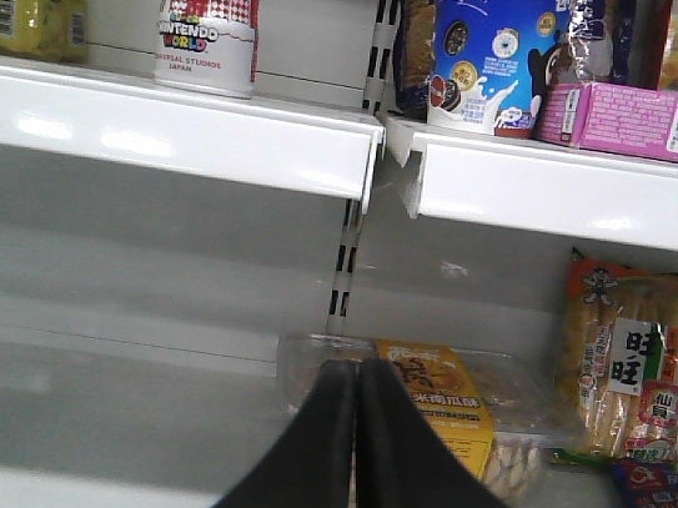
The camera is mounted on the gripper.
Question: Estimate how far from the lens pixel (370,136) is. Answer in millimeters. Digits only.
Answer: 260

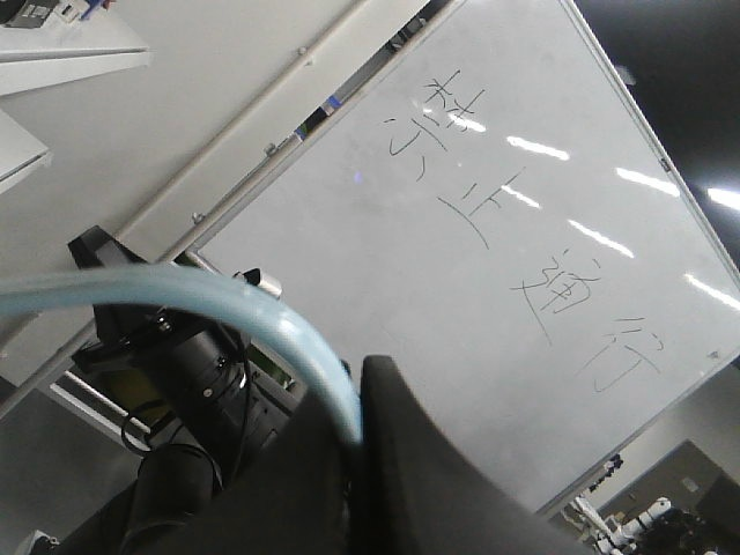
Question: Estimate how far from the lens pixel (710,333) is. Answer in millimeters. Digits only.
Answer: 1387

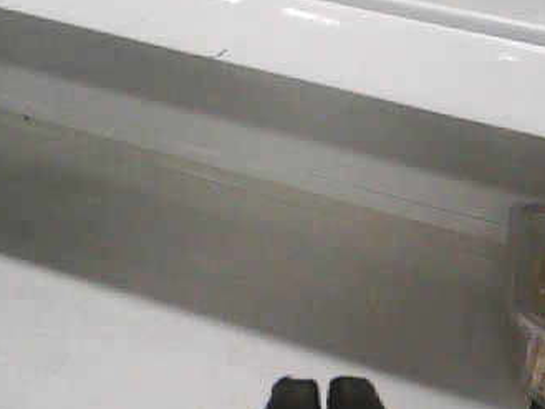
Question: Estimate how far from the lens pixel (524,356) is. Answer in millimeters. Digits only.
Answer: 505

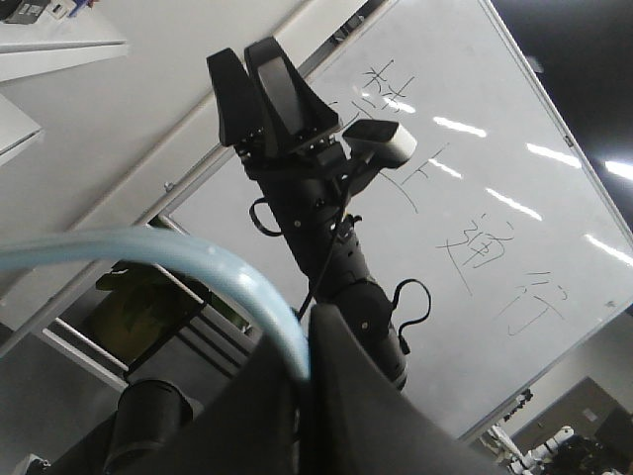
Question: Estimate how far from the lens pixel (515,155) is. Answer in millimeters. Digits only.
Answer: 1214

